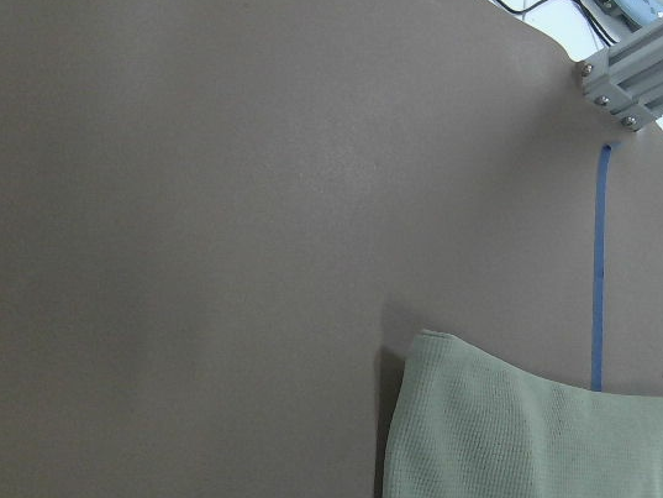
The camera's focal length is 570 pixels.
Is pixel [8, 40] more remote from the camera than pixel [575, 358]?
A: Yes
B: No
B: No
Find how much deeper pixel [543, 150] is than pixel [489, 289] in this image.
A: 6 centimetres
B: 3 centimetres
A: 6 centimetres
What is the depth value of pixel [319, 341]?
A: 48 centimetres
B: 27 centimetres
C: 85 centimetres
B: 27 centimetres
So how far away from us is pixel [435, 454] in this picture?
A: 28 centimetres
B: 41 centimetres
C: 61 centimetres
A: 28 centimetres
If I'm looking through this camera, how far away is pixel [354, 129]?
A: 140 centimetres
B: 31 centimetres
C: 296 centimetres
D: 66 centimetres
B: 31 centimetres
